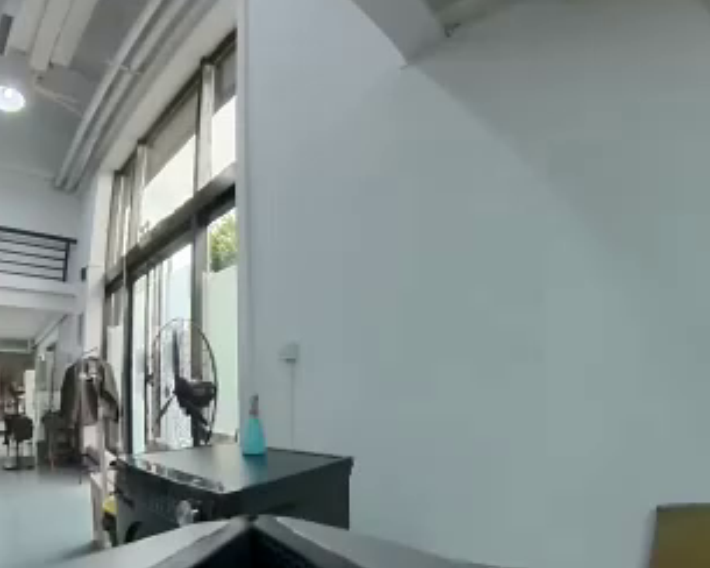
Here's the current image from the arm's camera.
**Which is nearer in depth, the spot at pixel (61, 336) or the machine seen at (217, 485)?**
The machine seen at (217, 485) sits closer.

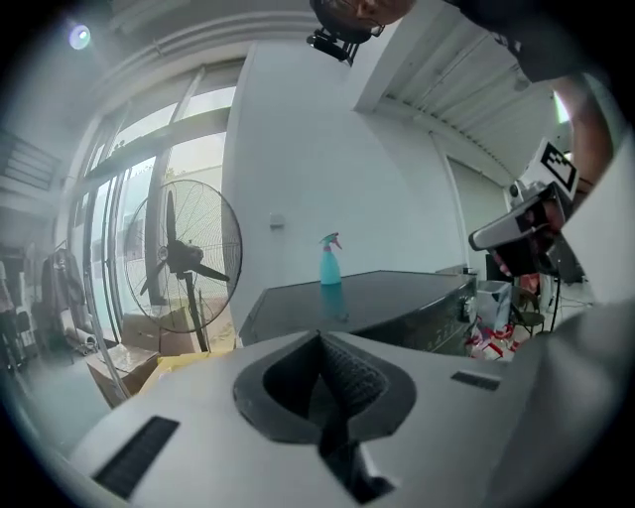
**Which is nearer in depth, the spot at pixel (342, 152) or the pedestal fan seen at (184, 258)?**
The pedestal fan seen at (184, 258) sits closer.

